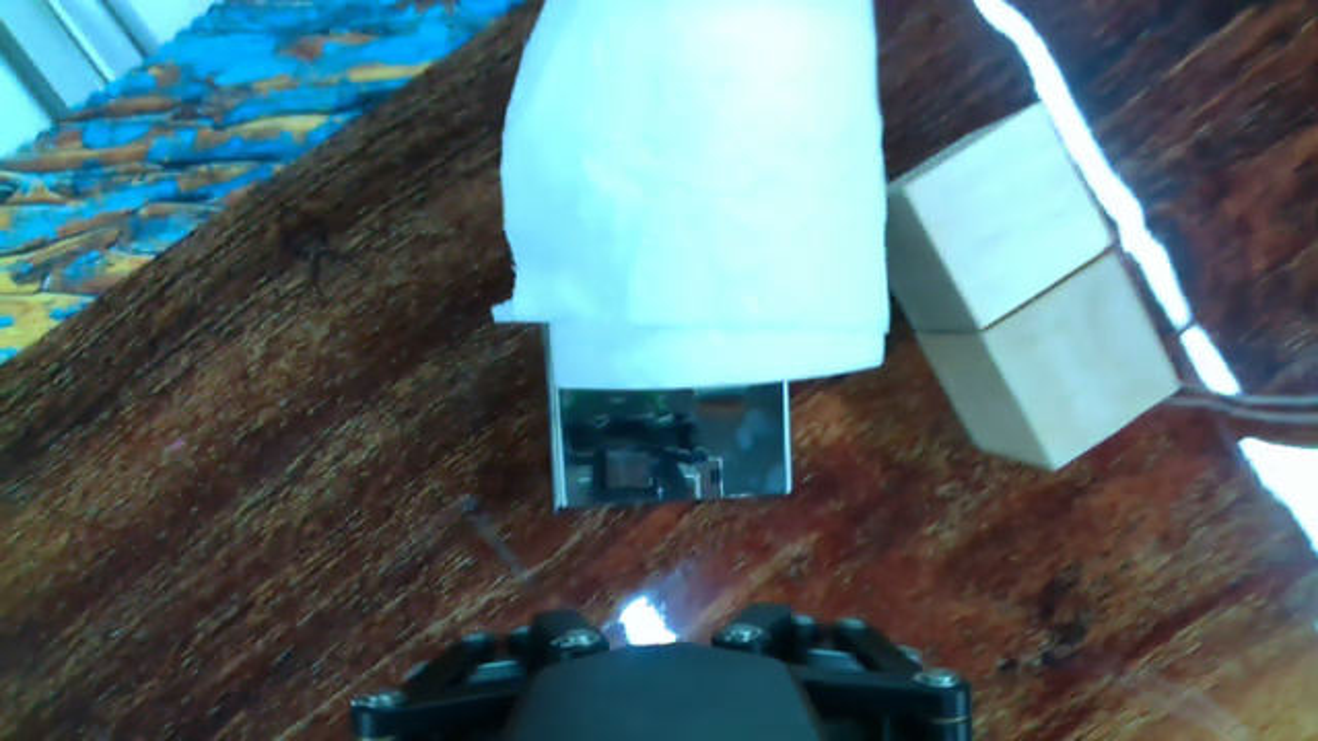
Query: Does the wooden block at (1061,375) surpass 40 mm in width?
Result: yep
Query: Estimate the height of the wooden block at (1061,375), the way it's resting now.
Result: 61 mm
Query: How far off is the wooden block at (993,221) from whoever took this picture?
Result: 338 mm
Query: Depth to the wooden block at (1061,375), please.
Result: 346 mm
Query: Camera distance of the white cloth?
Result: 262 mm
